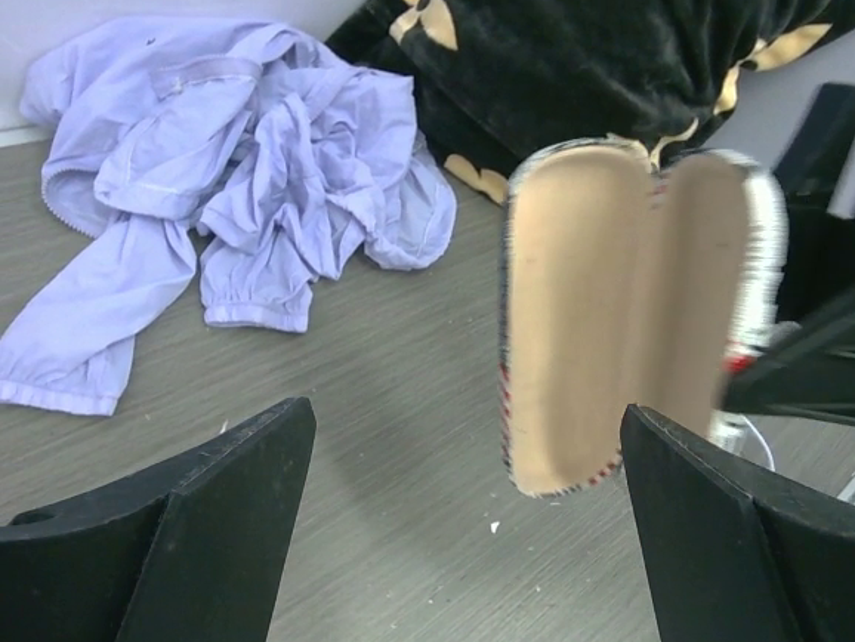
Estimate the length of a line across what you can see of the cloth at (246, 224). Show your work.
Physical span ≈ 35.1 cm
Edge pixels: (49, 207), (447, 242)
Span in the image = √((447 - 49)² + (242 - 207)²) = 400 px
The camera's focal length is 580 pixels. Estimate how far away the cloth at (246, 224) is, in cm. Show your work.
Distance from the camera = focal length × physical span / span in the image = 580 × 35.1 / 400 = 50.9 cm
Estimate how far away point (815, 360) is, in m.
0.18
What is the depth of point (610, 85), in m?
0.54
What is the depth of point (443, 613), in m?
0.46
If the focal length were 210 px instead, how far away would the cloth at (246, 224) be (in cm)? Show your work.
Distance from the camera = focal length × physical span / span in the image = 210 × 35.1 / 400 = 18.4 cm
